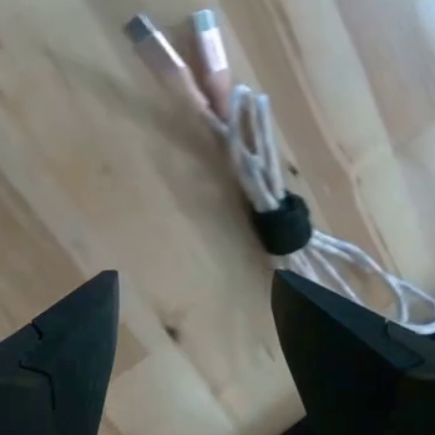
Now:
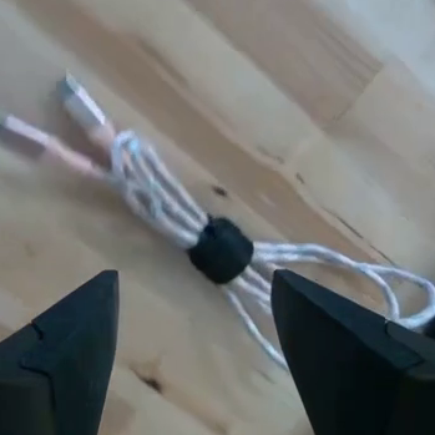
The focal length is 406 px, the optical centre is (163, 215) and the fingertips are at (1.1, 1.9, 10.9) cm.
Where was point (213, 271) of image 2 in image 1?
[274, 240]
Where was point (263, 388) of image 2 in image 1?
[265, 363]
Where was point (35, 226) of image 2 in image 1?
[122, 146]
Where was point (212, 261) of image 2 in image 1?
[279, 231]
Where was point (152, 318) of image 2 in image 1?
[195, 271]
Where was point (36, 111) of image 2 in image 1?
[167, 31]
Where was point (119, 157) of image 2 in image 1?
[234, 106]
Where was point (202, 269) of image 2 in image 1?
[262, 236]
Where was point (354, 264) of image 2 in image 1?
[379, 271]
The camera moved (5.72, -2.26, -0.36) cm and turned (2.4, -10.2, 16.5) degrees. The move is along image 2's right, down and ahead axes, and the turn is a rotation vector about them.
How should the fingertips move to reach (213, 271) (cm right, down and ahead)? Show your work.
In image 1: (274, 240)
Lens distortion: small
With the camera's turn undone = (274, 240) rotated by (-2.4, 10.2, -16.5) degrees = (361, 213)
Parallax in x = 361 - 213 = 148 px
Pixels from centre = 361 - 163 = 198 px
Depth = (focal length * move right - pixels from centre * move ahead) / parallax = (406 * 5.72 - 198 * (-0.36)) / 148 = (2322.32 - (-71.28)) / 148 = 2393.6 / 148 = 16.2 cm
Right of the camera = (x - centre x) * depth / focal length = (213 - 163) * 16.2 / 406 = 2.0 cm
Down from the camera = (y - centre y) * depth / focal length = (271 - 215) * 16.2 / 406 = 2.2 cm
From the fingertips = (right, down, depth) - fingertips = (2.0, 2.2, 16.2) - (1.1, 1.9, 10.9) = (0.9, 0.3, 5.3) cm
Between the fingers? no
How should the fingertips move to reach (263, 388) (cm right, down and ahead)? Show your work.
In image 1: (265, 363)
Lens distortion: small
With the camera's turn undone = (265, 363) rotated by (-2.4, 10.2, -16.5) degrees = (393, 345)
Parallax in x = 393 - 263 = 130 px
Pixels from centre = 393 - 163 = 230 px
Depth = (focal length * move right - pixels from centre * move ahead) / parallax = (406 * 5.72 - 230 * (-0.36)) / 130 = (2322.32 - (-82.8)) / 130 = 2405.12 / 130 = 18.5 cm
Right of the camera = (x - centre x) * depth / focal length = (263 - 163) * 18.5 / 406 = 4.6 cm
Down from the camera = (y - centre y) * depth / focal length = (388 - 215) * 18.5 / 406 = 7.9 cm
From the fingertips = (right, down, depth) - fingertips = (4.6, 7.9, 18.5) - (1.1, 1.9, 10.9) = (3.5, 6.0, 7.6) cm
Between the fingers? no
